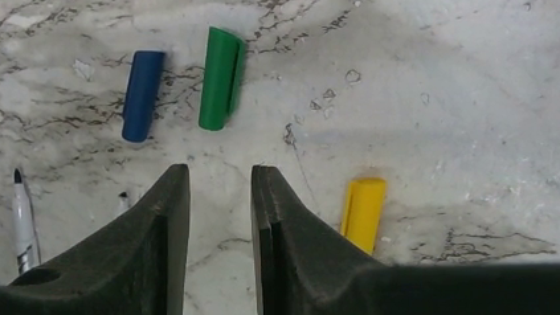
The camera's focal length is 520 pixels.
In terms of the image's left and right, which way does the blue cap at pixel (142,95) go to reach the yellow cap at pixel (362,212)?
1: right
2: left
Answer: 1
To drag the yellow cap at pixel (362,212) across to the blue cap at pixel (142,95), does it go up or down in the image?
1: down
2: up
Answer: 2
